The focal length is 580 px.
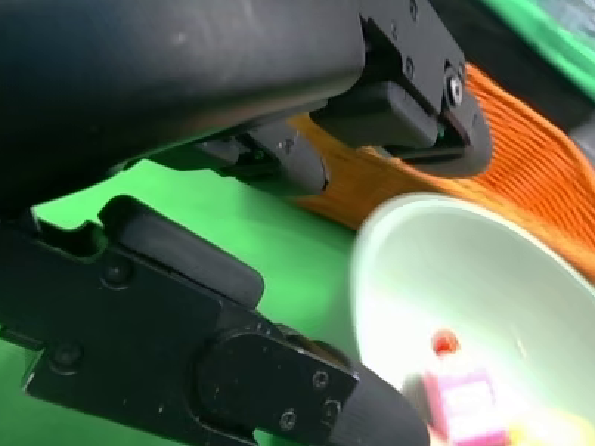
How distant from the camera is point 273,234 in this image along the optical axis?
1.130ft

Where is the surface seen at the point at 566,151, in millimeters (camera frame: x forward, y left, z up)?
(494, -239, 64)

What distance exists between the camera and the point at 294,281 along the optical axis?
0.326 meters

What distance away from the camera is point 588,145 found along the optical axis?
1075 mm

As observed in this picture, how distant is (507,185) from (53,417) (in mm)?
414

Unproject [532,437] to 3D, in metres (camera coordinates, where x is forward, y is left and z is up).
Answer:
(0.241, -0.103, -0.095)

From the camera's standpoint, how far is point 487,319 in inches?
12.14

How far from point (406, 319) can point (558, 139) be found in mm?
303

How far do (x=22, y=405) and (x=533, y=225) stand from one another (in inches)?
10.90

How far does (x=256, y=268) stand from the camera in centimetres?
31.8

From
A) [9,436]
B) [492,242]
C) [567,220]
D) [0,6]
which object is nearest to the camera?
[0,6]

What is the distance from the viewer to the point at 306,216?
37.2 centimetres

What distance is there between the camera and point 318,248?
1.167 ft

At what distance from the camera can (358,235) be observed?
386 mm

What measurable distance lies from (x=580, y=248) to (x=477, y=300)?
10.1cm

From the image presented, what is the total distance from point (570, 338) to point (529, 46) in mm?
786

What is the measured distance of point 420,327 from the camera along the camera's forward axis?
29.0 cm

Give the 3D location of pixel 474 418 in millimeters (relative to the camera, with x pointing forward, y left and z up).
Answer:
(231, -73, -81)

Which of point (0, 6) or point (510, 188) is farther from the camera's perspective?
point (510, 188)

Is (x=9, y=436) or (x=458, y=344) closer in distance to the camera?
(x=9, y=436)

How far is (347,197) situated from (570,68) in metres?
0.797

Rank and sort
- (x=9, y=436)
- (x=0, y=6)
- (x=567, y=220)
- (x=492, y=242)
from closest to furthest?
(x=0, y=6) → (x=9, y=436) → (x=492, y=242) → (x=567, y=220)

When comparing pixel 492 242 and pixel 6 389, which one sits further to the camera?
pixel 492 242
